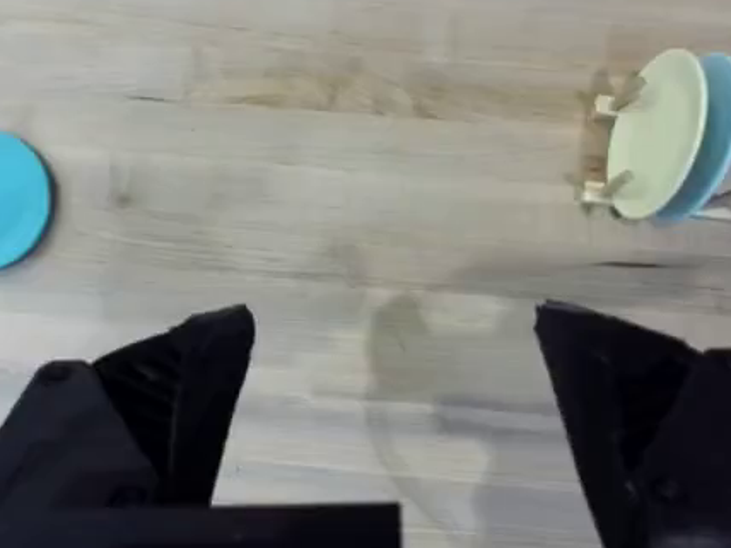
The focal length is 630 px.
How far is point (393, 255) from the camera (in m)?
0.496
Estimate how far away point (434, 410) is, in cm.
48.9
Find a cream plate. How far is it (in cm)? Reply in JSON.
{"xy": [658, 128], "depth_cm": 42.3}
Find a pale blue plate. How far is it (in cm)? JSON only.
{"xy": [726, 79], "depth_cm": 38.6}
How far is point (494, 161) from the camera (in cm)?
49.6
